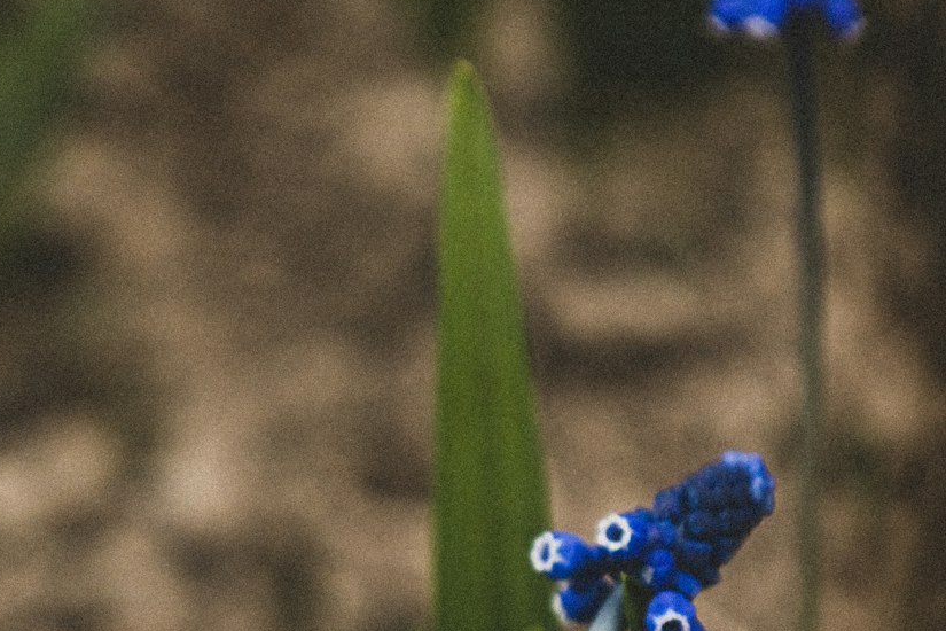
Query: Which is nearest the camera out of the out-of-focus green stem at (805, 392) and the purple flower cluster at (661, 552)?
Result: The purple flower cluster
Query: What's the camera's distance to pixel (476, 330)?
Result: 333 mm
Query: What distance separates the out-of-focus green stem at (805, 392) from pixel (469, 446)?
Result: 47 mm
